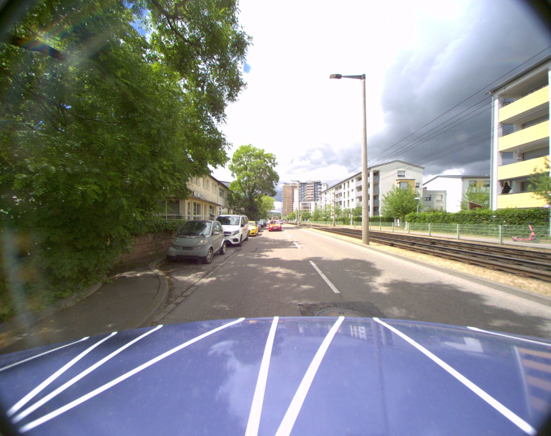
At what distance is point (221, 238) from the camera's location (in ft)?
27.8

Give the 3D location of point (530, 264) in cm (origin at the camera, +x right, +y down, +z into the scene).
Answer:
(988, 174, 753)

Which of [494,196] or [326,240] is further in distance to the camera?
[494,196]

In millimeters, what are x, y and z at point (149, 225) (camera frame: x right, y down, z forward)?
(-2634, 118, 4004)

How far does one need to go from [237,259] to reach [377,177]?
4541 centimetres

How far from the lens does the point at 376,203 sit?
44665 millimetres

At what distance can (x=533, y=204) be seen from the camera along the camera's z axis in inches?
628

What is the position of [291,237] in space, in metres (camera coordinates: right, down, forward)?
(1.33, 1.55, 17.40)

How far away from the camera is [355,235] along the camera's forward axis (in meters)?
20.2

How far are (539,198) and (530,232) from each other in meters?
3.34

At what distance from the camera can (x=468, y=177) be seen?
41815 mm

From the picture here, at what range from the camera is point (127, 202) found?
3256 millimetres

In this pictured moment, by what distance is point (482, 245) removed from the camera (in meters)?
12.0

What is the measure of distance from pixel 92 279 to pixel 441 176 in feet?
206

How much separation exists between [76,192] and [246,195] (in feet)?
102

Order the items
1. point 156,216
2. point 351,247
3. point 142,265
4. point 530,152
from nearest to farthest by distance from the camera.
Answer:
point 156,216
point 142,265
point 351,247
point 530,152

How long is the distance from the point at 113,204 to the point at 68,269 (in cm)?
146

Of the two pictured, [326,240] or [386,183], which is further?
[386,183]

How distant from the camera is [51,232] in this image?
2.92m

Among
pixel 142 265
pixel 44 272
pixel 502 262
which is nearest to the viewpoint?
pixel 44 272

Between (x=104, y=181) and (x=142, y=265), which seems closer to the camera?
(x=104, y=181)

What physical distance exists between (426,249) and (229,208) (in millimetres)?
29107

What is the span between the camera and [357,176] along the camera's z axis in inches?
2048
